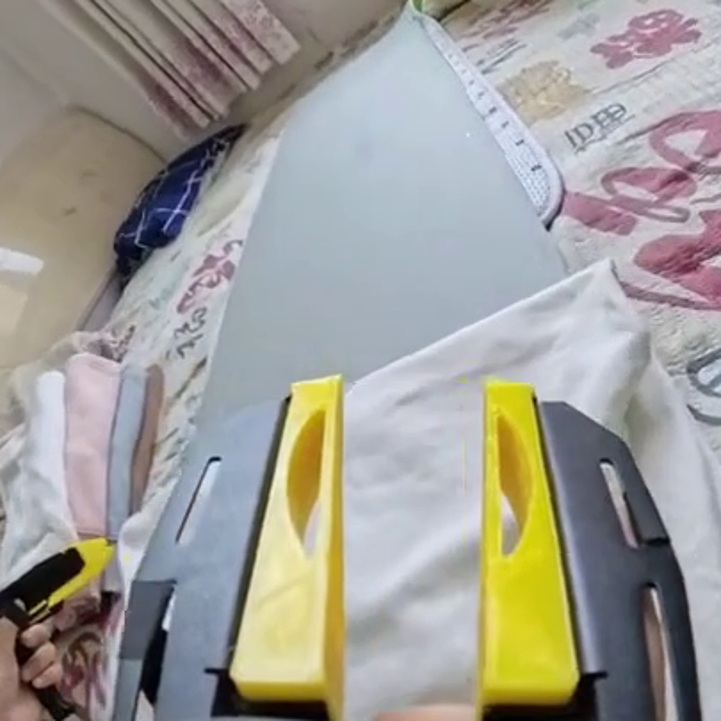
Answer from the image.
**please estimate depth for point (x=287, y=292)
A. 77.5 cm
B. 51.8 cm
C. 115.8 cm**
A.

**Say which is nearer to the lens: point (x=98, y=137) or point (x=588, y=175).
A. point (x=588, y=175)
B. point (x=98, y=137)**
A.

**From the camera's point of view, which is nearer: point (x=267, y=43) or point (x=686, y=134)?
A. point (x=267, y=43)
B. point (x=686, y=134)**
B.

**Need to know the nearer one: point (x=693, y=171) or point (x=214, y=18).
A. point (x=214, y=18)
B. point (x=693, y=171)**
B.

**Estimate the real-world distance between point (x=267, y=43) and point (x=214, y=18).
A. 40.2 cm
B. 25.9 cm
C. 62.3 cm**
B.

